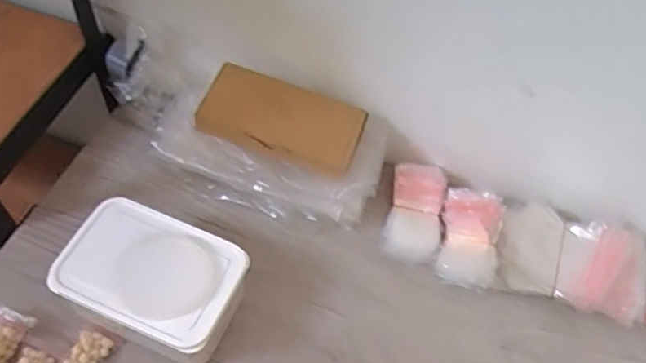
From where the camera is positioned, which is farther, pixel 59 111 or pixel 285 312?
pixel 59 111

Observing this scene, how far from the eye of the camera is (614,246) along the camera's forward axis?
69.2 centimetres

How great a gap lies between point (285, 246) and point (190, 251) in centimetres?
15.4

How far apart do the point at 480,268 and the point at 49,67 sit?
0.635 metres

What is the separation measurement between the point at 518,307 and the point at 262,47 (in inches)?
21.20

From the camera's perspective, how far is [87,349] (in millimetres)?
645

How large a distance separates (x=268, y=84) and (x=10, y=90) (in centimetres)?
35.9

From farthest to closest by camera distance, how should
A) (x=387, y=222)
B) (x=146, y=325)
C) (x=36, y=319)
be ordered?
(x=387, y=222) > (x=36, y=319) > (x=146, y=325)

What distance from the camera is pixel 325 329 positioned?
68.8cm

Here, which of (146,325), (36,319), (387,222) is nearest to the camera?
(146,325)

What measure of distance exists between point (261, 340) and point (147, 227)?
188 millimetres

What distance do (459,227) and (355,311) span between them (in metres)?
0.178

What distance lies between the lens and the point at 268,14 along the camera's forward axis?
89.9 cm

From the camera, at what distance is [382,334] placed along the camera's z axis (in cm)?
68.7

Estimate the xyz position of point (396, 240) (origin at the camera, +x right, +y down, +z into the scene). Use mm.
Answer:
(96, 77, 753)

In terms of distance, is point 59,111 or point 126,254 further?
point 59,111

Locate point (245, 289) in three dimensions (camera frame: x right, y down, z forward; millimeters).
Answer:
(-96, 135, 708)

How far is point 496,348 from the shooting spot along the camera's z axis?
68.4 cm

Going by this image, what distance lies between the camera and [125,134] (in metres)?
0.818

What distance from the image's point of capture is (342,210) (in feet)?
2.381

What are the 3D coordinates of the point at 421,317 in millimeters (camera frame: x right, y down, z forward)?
(121, 168, 703)

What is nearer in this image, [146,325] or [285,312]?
[146,325]

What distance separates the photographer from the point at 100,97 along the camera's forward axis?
84.8 centimetres
